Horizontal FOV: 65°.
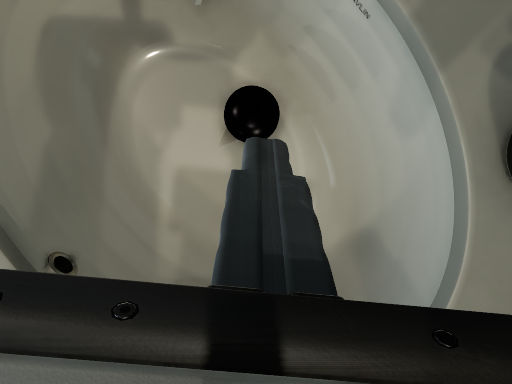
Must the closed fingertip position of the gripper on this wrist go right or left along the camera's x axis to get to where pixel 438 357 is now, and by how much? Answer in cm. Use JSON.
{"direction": "right", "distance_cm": 2.8}

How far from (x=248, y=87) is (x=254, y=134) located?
0.173ft

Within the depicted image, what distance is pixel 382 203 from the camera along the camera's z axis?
0.398 m

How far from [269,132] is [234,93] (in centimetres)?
5.8

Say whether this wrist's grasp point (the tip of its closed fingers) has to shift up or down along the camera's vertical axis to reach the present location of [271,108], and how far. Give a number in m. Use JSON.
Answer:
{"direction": "up", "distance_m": 0.076}

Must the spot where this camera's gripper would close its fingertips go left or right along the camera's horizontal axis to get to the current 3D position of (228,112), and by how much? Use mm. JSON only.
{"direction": "left", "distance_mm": 34}

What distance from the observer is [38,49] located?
0.381 meters

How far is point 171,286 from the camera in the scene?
78mm

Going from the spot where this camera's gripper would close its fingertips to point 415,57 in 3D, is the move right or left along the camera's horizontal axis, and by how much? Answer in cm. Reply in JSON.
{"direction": "right", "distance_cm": 11.6}

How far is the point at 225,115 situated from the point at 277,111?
5.8 centimetres

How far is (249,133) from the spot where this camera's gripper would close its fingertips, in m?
0.238

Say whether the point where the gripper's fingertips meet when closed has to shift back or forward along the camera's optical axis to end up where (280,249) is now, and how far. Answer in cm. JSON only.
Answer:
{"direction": "back", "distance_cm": 9.4}

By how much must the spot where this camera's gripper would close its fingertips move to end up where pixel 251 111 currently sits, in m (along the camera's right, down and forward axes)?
(-0.009, -0.072, 0.231)

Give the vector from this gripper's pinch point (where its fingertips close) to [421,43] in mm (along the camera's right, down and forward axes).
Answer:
(114, -90, 78)

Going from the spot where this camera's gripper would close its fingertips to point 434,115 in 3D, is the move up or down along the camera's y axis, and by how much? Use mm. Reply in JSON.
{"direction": "up", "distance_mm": 43}

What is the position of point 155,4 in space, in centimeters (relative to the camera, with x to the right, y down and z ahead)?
(-10.7, -20.0, 42.4)

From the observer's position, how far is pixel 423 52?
0.287 m

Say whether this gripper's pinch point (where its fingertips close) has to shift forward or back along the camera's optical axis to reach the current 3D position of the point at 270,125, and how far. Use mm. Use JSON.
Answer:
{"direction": "forward", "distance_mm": 235}

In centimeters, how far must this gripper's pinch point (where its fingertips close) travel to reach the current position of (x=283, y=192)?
6.5

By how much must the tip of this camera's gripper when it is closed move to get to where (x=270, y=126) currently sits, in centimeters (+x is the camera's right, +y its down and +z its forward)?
(1.2, -5.6, 23.5)
